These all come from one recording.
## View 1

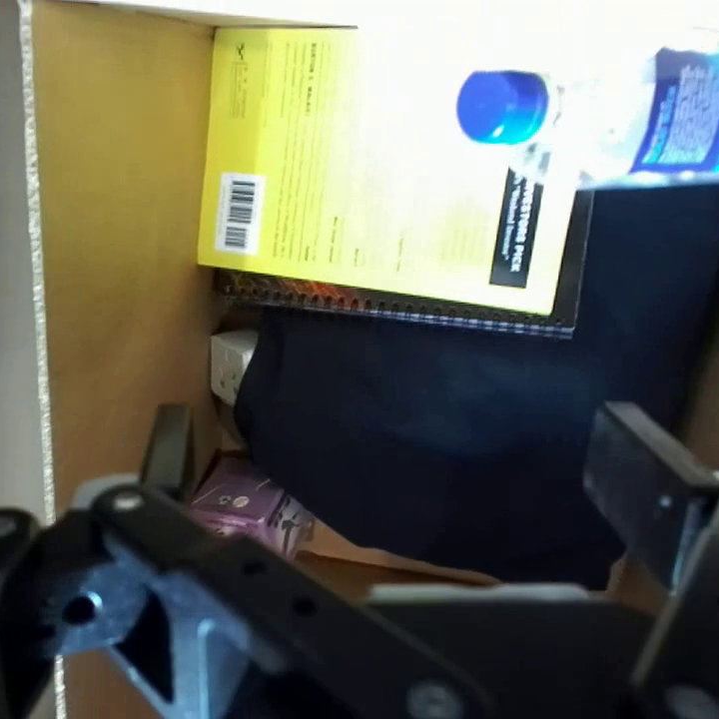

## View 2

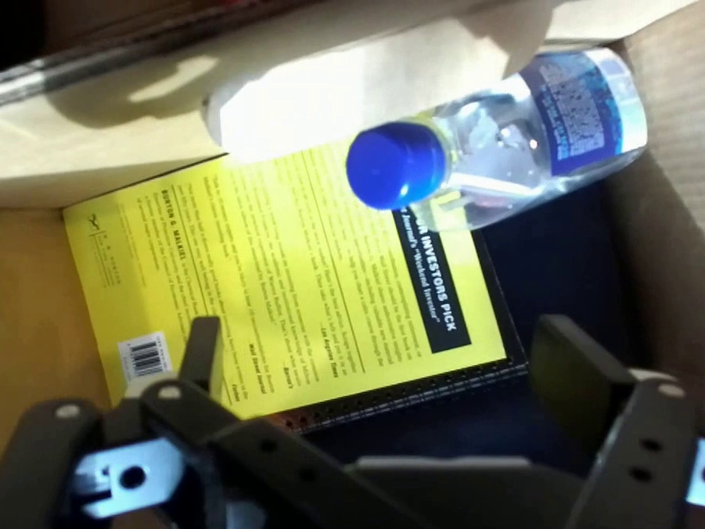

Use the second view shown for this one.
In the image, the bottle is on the right.
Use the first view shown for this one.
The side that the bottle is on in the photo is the right.
